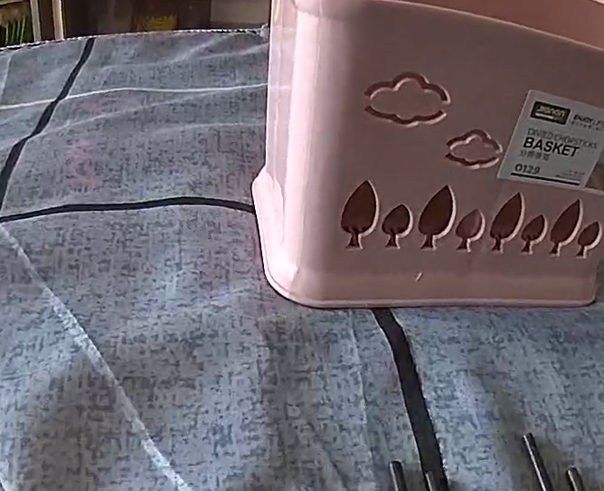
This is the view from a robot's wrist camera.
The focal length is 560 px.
which nearer the spot at pixel <402, 64> vs the spot at pixel <306, 336> ... The spot at pixel <402, 64>.
which nearer the spot at pixel <172, 92> vs the spot at pixel <470, 27> ... The spot at pixel <470, 27>.
which nearer the spot at pixel <381, 53> vs the spot at pixel <161, 138> ... The spot at pixel <381, 53>.
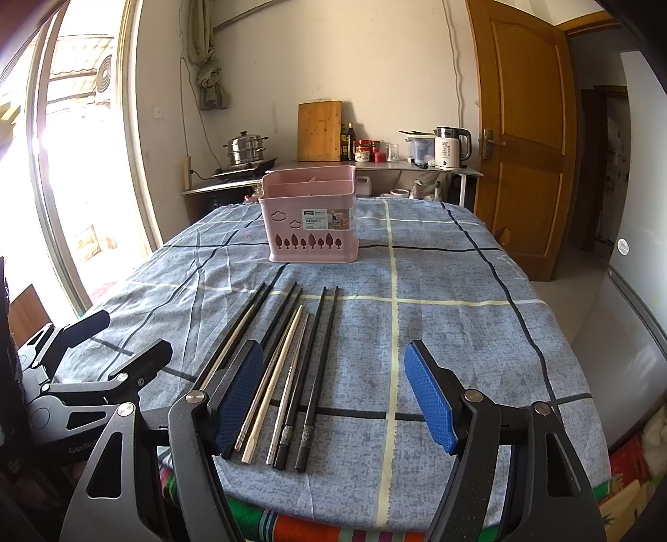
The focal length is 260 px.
which nearer the spot at pixel <532, 148> vs the spot at pixel <474, 119> ... The spot at pixel <532, 148>.
which nearer the spot at pixel <387, 173> vs the spot at pixel <162, 186> ... The spot at pixel <162, 186>.
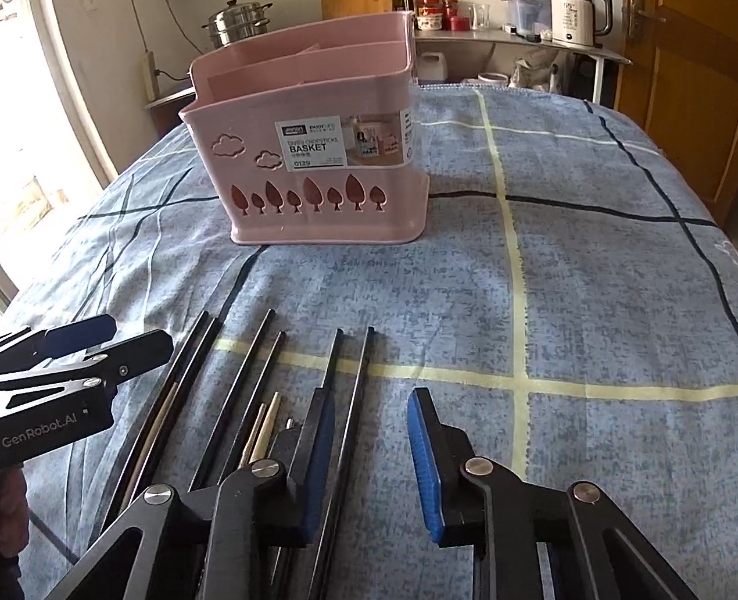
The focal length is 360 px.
which nearer the spot at pixel <485, 40> vs the spot at pixel <134, 366> ... The spot at pixel <134, 366>.
which nearer the spot at pixel <487, 159> vs the spot at pixel <348, 42> ... The spot at pixel <348, 42>.
